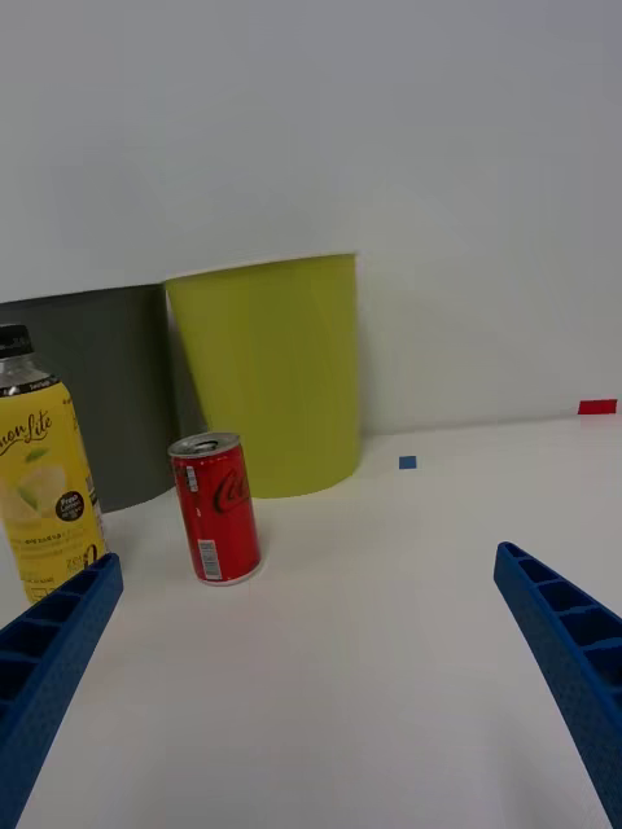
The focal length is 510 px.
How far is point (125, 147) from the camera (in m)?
0.586
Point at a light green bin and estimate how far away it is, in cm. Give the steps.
Position in the image: (271, 374)
Edges: (259, 264), (289, 495)
Size in the image = sqrt((289 - 259)^2 + (495 - 264)^2) = 233 px
Real size: about 22.7 cm
Distance from the camera = focal length * real size / size in the image = 510 * 22.7 / 233 = 49.7 cm
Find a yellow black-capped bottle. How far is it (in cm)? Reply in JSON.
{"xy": [44, 486], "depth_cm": 34.4}
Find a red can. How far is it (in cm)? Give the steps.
Position in the image: (217, 508)
Edges: (202, 434), (232, 580)
Size in the image = sqrt((232 - 202)^2 + (580 - 434)^2) = 149 px
Real size: about 11.2 cm
Distance from the camera = focal length * real size / size in the image = 510 * 11.2 / 149 = 38.3 cm
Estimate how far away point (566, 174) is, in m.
0.549
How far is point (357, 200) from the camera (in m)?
0.579
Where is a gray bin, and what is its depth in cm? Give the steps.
Position in the image: (105, 389)
Edges: (80, 292), (109, 511)
Size in the image = sqrt((109 - 80)^2 + (511 - 292)^2) = 221 px
Real size: about 22.8 cm
Distance from the camera = focal length * real size / size in the image = 510 * 22.8 / 221 = 52.6 cm
